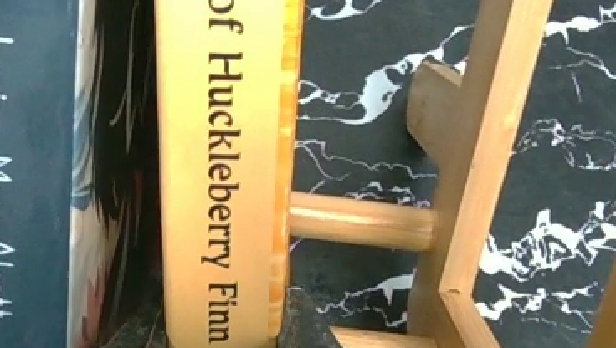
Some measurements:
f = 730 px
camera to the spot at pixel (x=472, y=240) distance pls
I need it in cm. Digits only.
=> 23.1
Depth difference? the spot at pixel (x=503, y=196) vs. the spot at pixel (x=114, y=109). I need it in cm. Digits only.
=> 19.6
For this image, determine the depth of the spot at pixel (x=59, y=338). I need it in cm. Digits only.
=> 10.5
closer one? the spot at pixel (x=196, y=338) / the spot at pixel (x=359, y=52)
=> spot at pixel (x=196, y=338)
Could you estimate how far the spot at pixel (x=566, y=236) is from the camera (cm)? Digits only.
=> 30.3
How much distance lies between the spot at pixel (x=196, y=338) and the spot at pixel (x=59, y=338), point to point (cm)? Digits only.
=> 2.1
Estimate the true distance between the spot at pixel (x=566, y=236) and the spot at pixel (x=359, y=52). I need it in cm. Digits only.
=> 11.8
